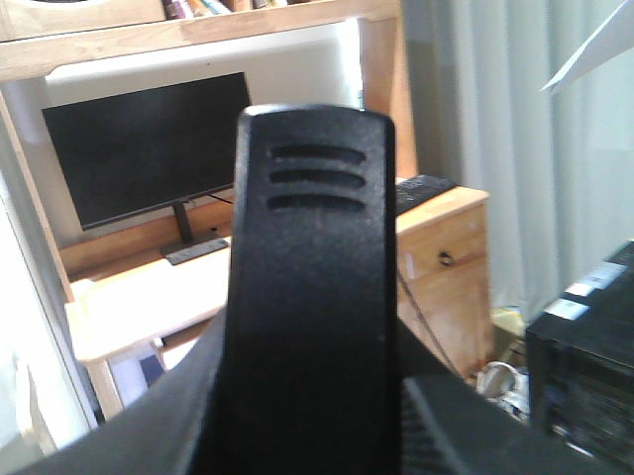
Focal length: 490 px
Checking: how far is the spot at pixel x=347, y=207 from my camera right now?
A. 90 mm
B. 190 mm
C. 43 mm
A
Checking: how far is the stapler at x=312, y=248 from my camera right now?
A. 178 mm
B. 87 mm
B
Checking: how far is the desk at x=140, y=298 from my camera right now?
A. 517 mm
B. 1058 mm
B
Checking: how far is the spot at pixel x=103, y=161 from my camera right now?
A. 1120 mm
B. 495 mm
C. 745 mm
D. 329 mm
A
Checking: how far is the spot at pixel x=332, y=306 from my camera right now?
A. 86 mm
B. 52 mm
A
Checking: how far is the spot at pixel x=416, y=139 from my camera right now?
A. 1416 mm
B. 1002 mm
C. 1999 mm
C
